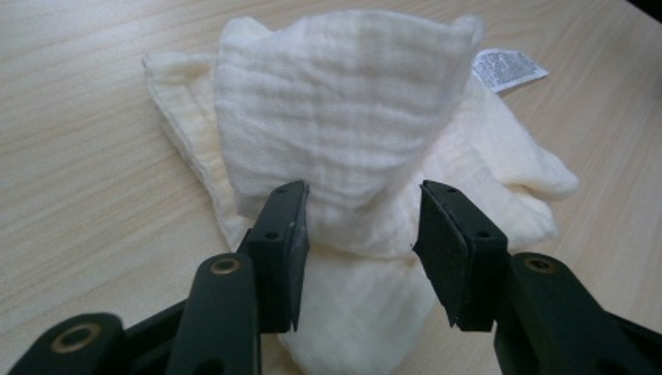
Query: what depth is the cloth located at (x=344, y=133) at
Result: 3.6 inches
Query: Checking: how far is the point at (x=344, y=121) from my camera right now?
Result: 3.6 inches
Query: what depth is the point at (x=60, y=38) at
Result: 5.9 inches
Query: How far off is the point at (x=294, y=91) from whoever took this picture?
Result: 3.4 inches
Query: what depth is the point at (x=600, y=36) at
Result: 12.1 inches
Query: quick q: the point at (x=295, y=135) under 5 inches from the cam? (yes/no)
Result: yes
Query: From where this photo was taken, how far away is the point at (x=605, y=207)?
Result: 7.4 inches
